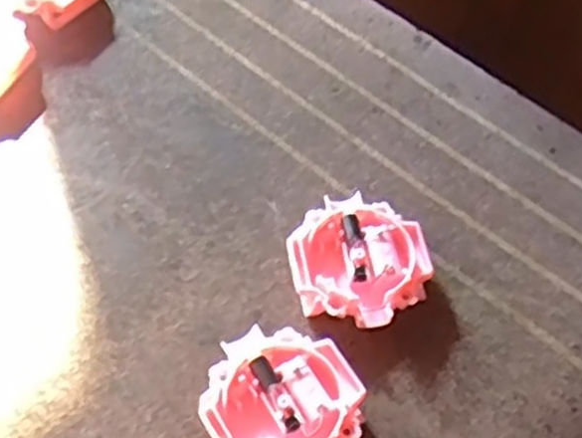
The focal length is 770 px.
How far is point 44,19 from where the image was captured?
36.6 centimetres

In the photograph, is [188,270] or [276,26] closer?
[188,270]

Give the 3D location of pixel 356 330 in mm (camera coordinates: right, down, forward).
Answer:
(24, 42, 288)

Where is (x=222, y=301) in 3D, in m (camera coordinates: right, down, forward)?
(-0.026, 0.031, 0.295)

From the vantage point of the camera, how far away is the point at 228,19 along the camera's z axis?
0.38m

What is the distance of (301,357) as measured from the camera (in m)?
0.27

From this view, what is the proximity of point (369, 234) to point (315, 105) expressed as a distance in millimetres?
83

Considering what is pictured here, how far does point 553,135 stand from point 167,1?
0.647 ft

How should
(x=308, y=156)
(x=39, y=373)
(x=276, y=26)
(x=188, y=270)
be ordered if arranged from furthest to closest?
(x=276, y=26) > (x=308, y=156) > (x=188, y=270) > (x=39, y=373)

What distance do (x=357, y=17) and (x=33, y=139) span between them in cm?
16.8

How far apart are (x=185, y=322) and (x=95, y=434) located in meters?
0.05

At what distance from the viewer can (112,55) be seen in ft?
1.20

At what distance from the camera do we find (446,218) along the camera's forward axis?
0.32m

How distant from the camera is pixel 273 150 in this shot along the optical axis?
1.108 feet

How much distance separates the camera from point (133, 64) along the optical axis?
0.36 metres

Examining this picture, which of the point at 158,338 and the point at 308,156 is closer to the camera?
the point at 158,338

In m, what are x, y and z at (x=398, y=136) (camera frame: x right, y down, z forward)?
(0.048, -0.037, 0.346)

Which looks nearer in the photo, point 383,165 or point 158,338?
point 158,338

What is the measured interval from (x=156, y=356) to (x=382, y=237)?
9.6cm

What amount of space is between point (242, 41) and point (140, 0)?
2.26 inches

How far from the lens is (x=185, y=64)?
36.4 cm

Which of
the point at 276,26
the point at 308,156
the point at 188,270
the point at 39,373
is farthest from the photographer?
the point at 276,26

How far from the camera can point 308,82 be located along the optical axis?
1.187 ft
